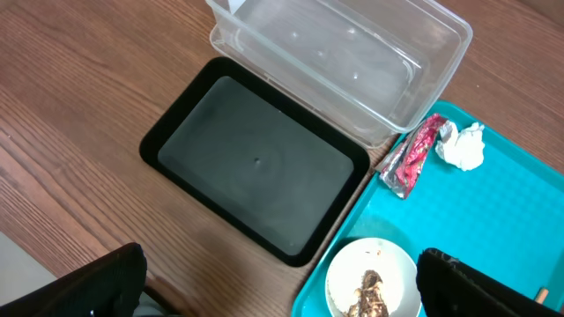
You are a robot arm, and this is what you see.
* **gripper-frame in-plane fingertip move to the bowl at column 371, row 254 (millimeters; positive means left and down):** [-119, 211]
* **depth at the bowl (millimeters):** 384
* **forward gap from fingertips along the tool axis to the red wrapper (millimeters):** 285
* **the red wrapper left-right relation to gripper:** right
